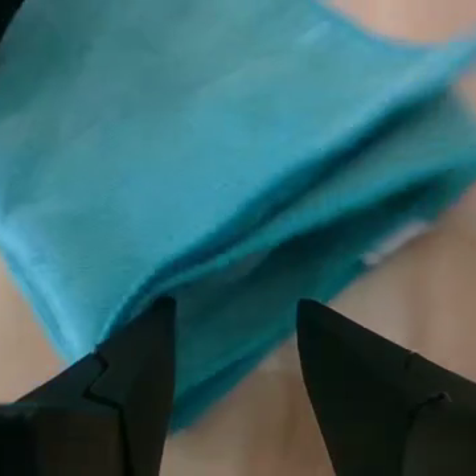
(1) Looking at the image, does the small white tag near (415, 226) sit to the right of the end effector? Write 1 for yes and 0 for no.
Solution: 1
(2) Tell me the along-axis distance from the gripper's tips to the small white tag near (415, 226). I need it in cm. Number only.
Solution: 3.0
